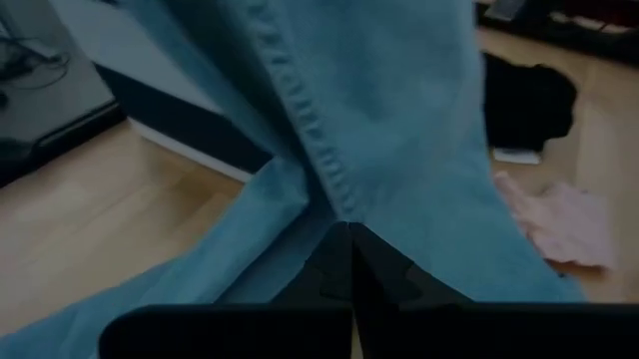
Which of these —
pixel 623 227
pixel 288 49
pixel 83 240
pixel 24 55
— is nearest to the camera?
pixel 288 49

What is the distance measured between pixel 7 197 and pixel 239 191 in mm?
212

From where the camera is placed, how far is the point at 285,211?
0.181 meters

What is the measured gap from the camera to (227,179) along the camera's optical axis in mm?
323

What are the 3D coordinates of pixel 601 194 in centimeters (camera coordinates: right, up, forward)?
(29.7, -1.3, 33.9)

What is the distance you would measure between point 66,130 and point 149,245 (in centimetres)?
18.0

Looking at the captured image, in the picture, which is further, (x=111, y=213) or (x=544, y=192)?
(x=544, y=192)

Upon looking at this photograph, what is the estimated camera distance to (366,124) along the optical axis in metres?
0.150

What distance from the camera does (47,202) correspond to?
0.295 meters

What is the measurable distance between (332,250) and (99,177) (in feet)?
1.075

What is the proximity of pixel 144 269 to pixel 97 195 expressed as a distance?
4.06 inches

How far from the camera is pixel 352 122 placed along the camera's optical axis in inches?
5.71

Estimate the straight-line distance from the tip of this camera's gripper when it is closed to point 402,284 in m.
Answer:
0.045

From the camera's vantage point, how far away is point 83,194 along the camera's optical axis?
11.94 inches

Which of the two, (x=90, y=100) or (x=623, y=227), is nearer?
(x=623, y=227)

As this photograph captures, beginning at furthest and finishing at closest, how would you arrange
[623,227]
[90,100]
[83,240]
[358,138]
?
1. [90,100]
2. [623,227]
3. [83,240]
4. [358,138]

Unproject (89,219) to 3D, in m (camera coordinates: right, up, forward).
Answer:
(-0.207, -0.033, 0.284)

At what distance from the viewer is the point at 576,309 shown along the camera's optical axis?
36mm

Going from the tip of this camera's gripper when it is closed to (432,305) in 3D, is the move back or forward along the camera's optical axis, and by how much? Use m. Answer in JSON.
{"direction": "back", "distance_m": 0.053}

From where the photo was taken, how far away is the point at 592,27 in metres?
0.585

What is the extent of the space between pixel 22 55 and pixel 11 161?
2.145 meters

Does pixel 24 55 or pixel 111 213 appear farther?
pixel 24 55

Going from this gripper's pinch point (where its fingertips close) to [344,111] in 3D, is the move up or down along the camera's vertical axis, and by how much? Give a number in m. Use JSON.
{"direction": "up", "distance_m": 0.050}

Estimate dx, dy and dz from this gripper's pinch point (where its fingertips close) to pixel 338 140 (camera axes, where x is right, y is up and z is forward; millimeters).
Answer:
(-3, 38, 33)

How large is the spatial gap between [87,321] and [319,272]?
0.231 m

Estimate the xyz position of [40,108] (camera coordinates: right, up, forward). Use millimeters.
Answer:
(-325, 86, 369)

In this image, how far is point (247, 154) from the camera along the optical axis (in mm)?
274
